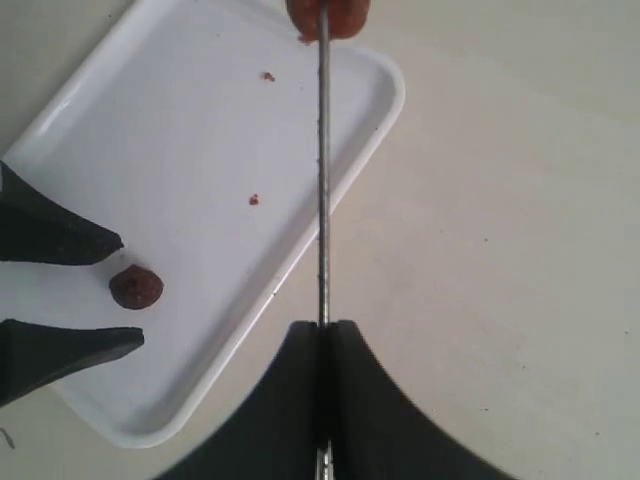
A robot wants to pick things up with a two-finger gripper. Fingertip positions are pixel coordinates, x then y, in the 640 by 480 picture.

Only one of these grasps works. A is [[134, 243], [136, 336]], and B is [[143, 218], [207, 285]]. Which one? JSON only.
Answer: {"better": "A", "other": "misses"}

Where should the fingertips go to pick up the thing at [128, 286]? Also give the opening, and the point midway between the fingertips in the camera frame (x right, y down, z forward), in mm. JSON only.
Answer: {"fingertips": [[128, 329], [153, 248]], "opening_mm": 46, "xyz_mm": [-100, 39, 279]}

